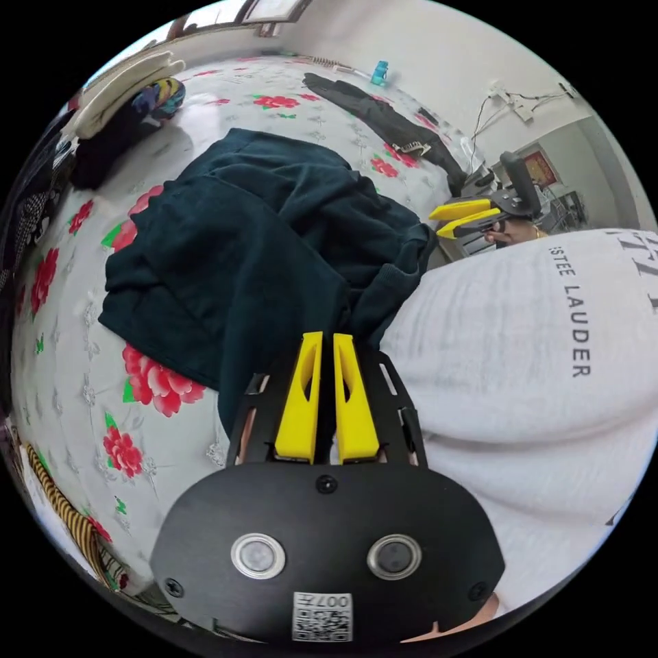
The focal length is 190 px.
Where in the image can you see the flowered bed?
(76,356)

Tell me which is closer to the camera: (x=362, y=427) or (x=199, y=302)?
(x=362, y=427)

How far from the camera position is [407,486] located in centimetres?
4.4

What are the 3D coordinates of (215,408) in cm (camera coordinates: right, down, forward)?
(-14.5, 9.3, 20.7)

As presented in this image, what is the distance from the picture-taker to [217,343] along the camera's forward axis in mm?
211

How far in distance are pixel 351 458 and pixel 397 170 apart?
62.7cm

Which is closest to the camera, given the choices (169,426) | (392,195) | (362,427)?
(362,427)

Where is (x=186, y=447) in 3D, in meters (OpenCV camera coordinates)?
(-0.191, 0.149, 0.184)

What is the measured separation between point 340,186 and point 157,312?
293mm

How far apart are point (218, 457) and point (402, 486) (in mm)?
256

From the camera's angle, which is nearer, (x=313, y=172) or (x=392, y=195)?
(x=313, y=172)

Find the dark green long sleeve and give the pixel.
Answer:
[260, 226]

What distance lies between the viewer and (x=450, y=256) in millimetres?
1526

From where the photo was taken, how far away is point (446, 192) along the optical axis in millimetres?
494

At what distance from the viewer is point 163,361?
0.187m

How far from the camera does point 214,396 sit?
0.687 feet

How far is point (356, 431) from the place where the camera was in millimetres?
67

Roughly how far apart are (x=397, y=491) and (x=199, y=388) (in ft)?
0.815

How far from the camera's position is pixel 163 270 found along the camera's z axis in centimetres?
18.2
